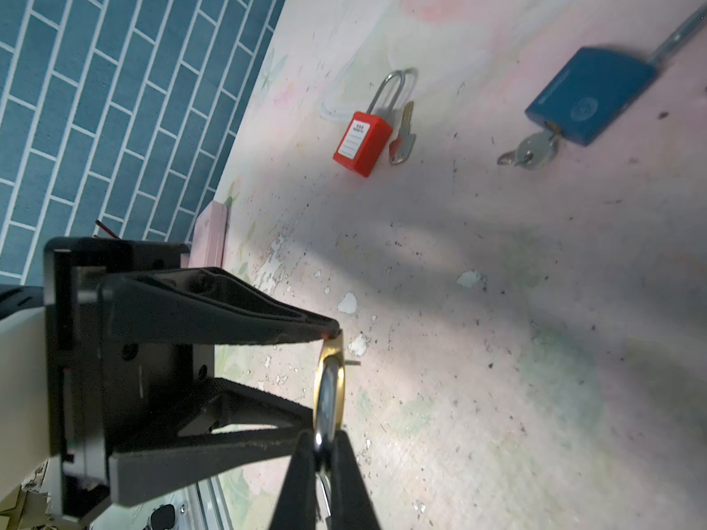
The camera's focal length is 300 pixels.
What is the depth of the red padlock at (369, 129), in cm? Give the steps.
Physical size ≈ 10.0 cm
Opposite edges: (349, 169), (399, 70)
Size in pixels = √((399 - 349)² + (169 - 70)²) = 111 px
Depth = focal length × physical size / size in pixels = 300 × 10.0 / 111 = 27.0 cm
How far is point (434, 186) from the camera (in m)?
0.220
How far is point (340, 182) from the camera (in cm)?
30.8
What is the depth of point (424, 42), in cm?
26.5
